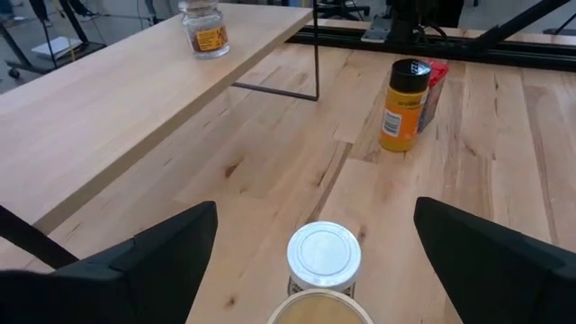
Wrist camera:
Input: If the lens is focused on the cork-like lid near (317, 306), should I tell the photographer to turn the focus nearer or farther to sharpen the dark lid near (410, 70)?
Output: farther
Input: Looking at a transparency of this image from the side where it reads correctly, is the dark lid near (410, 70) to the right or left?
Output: right
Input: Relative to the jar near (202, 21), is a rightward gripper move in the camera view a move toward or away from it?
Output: away from
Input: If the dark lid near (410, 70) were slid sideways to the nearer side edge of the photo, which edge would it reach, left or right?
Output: right
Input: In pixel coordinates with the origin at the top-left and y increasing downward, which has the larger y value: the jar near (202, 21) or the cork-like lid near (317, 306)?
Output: the cork-like lid
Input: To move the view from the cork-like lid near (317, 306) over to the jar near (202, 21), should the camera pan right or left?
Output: left
